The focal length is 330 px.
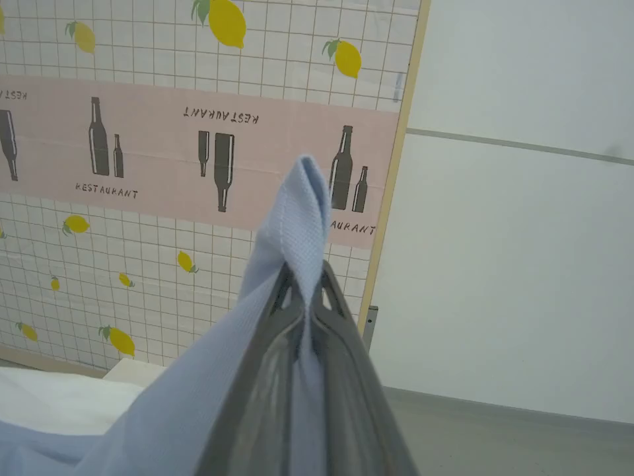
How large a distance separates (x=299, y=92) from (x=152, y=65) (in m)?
0.334

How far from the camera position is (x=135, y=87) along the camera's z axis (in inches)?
27.68

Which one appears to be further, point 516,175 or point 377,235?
point 516,175

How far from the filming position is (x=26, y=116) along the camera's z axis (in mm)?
741

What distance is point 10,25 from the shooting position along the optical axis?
2.208ft

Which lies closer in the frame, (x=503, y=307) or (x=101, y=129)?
(x=101, y=129)

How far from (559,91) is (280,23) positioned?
0.679 m

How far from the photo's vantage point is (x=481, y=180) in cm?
87.6

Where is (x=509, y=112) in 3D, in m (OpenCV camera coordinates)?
(0.474, -0.310, 0.822)

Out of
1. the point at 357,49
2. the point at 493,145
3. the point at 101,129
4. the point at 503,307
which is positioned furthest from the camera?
the point at 503,307

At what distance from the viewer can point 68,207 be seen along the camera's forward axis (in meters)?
0.810

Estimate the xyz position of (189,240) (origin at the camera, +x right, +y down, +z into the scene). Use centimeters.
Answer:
(-32.3, 0.6, 81.0)

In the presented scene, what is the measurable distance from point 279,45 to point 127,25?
1.117ft

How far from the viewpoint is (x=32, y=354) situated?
0.991 meters

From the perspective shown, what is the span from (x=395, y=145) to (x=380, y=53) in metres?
0.183

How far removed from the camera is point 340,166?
0.726m

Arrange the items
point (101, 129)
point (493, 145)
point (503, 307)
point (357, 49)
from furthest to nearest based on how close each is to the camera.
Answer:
point (503, 307)
point (493, 145)
point (101, 129)
point (357, 49)

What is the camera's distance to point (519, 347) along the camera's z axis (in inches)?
39.78

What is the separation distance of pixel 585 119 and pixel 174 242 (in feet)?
3.491

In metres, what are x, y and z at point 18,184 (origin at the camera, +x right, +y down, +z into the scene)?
(-0.801, -0.143, 0.802)

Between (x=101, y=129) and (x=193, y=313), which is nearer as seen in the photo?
(x=101, y=129)

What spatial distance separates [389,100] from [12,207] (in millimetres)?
1023

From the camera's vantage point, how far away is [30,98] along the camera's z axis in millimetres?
726
